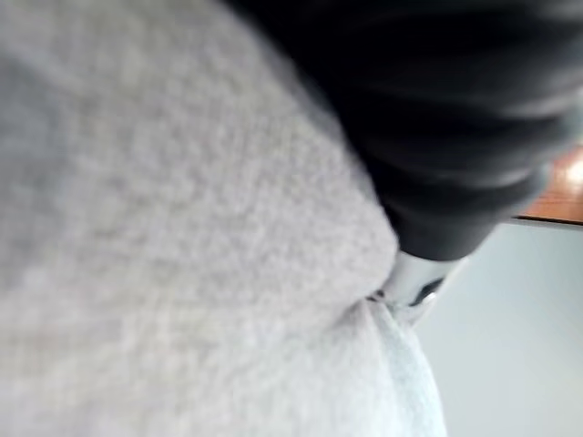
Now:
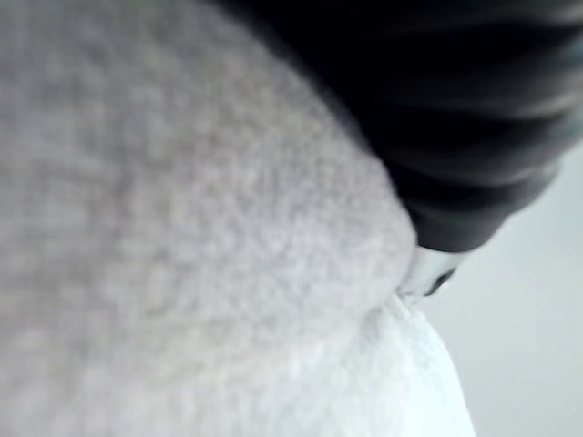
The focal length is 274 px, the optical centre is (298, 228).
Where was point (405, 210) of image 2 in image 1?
moved
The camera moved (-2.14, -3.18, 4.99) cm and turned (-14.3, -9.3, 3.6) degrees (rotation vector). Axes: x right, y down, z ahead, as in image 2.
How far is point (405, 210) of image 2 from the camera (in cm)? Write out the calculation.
Match in image 1: it moved, so can't triangulate
Estimated depth ≈ 6.6 cm
